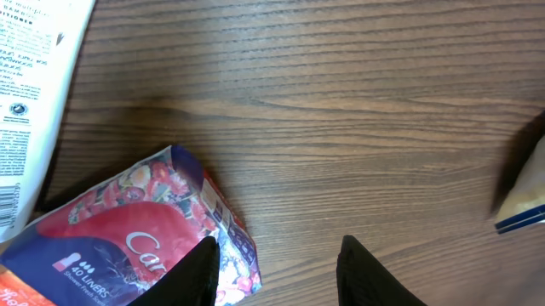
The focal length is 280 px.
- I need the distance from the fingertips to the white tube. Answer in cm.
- 16.8 cm
